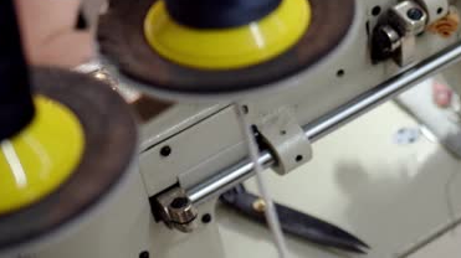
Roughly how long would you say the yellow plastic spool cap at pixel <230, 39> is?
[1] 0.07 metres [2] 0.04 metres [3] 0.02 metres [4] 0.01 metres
1
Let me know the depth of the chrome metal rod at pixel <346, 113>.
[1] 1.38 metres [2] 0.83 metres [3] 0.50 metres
2
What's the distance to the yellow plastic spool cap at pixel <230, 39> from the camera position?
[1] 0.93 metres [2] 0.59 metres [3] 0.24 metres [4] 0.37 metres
2
